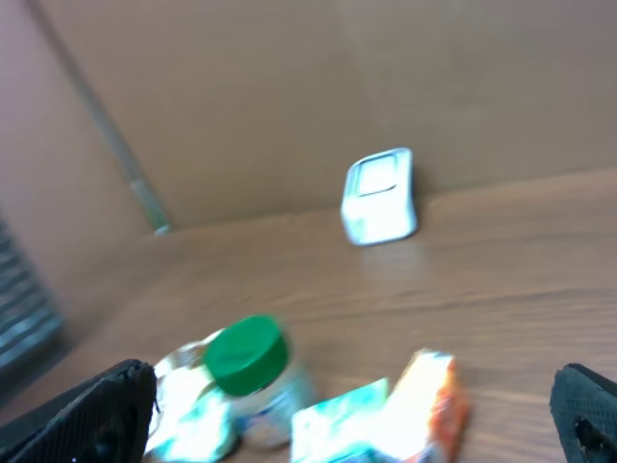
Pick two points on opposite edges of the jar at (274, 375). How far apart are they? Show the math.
Actual span ≈ 5.7 cm
Edges: (227, 399), (300, 363)
Span in pixels = √((300 - 227)² + (399 - 363)²) = 81 px
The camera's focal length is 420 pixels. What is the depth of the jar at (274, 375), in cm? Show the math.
Depth = focal length · actual span / span in pixels = 420 · 5.7 / 81 = 29.6 cm
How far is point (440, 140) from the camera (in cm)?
62.7
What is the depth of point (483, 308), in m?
0.38
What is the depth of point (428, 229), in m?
0.56
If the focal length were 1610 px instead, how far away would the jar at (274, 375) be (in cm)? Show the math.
Depth = focal length · actual span / span in pixels = 1610 · 5.7 / 81 = 113.3 cm
